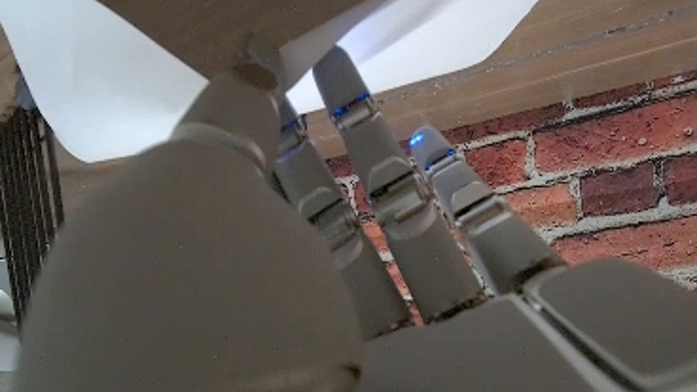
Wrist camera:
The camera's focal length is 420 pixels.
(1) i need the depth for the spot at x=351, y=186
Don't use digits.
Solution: seventy-two centimetres
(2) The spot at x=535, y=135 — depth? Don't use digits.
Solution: sixty centimetres
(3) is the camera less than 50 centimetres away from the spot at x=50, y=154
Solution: yes
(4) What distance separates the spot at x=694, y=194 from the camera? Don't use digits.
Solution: fifty-four centimetres
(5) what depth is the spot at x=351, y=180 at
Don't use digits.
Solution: seventy-two centimetres
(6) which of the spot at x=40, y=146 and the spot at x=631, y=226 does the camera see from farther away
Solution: the spot at x=631, y=226
